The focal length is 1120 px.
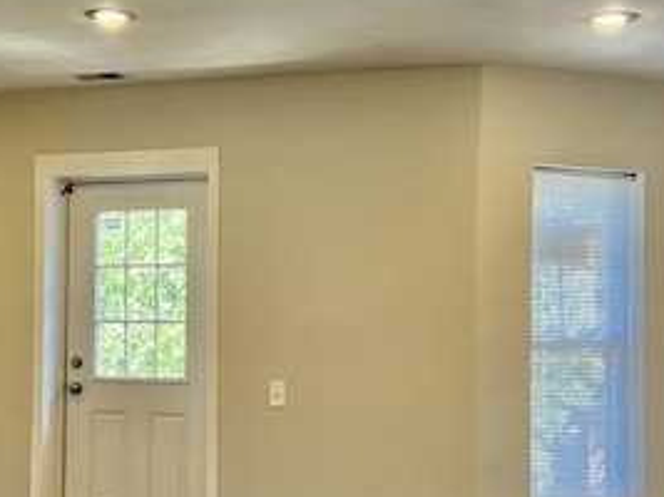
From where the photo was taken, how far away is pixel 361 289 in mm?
4905

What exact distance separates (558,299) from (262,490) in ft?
5.10

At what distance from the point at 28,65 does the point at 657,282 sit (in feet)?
9.68

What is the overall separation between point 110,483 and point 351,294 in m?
1.56

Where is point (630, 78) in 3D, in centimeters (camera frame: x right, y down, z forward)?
(131, -75, 507)

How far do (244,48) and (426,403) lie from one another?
5.47 feet

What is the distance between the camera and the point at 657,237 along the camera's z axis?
513 cm

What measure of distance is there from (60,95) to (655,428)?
3.17m

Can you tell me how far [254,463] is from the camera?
4.99 m

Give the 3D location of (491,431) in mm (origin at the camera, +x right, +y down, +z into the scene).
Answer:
(663, 768, 4733)

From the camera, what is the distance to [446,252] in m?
4.79

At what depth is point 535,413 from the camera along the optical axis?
16.1 ft

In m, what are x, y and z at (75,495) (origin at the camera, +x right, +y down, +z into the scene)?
(-1.26, 1.22, 5.43)

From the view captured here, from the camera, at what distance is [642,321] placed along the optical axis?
200 inches

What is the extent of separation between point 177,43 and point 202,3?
610mm

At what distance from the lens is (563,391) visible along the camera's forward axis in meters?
4.97

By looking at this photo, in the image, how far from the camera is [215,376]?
200 inches

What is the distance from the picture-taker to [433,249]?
481cm
